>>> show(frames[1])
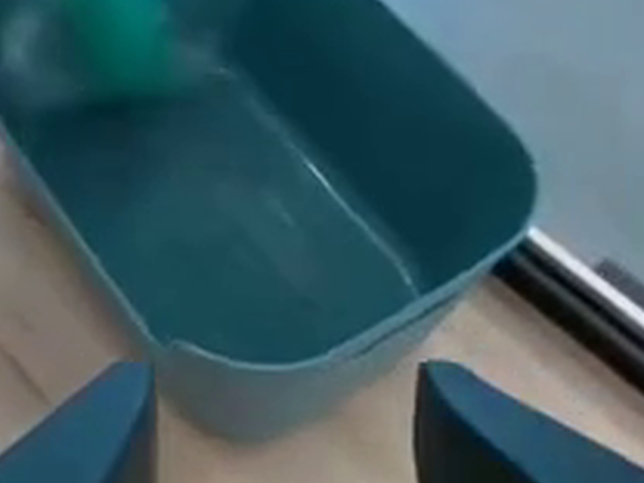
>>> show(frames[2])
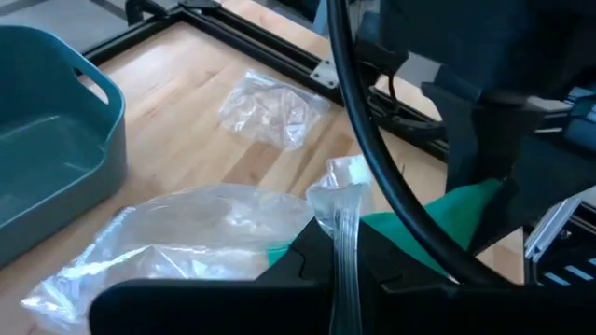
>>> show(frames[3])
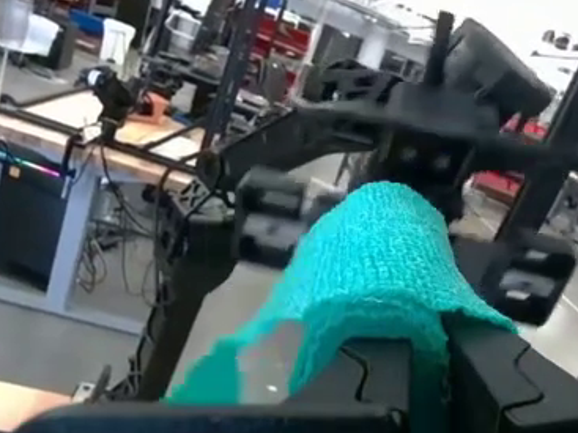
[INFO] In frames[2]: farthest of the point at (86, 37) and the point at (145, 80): point at (86, 37)
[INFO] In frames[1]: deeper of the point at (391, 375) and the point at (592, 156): point at (592, 156)
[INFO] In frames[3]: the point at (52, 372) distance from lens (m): 2.013
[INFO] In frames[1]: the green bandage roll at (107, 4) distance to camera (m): 0.518
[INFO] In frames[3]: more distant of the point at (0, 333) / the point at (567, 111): point at (0, 333)
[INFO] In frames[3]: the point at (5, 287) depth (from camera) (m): 2.360
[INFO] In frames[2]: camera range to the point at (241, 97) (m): 0.482
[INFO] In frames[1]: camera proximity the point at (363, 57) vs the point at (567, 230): point at (363, 57)
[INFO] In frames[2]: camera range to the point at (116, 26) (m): 1.680
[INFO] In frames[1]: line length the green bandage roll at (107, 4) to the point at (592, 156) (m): 1.300
